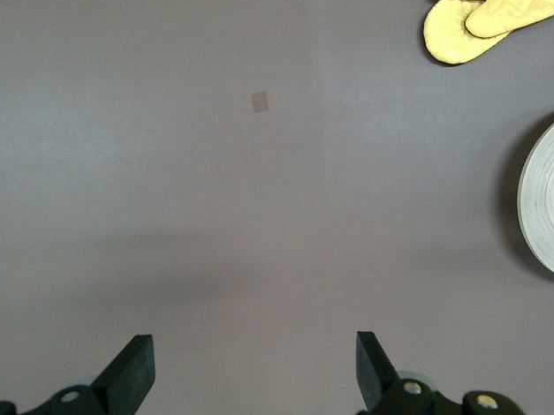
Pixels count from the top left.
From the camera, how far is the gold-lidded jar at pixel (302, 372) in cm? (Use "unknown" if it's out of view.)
unknown
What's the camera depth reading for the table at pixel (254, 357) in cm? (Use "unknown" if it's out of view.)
59.5 centimeters
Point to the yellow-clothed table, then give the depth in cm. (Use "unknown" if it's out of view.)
unknown
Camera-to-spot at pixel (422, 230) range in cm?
56.3 centimeters
